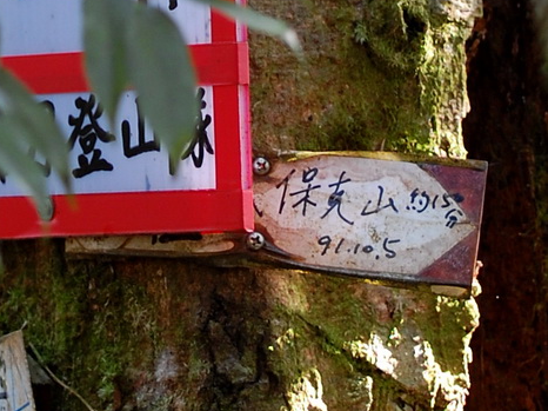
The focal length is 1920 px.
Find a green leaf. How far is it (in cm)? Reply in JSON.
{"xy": [162, 78], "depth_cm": 91.3}
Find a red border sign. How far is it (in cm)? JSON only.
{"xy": [67, 67], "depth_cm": 126.6}
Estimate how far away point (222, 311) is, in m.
1.26
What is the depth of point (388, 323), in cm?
128.2
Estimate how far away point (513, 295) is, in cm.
145.3
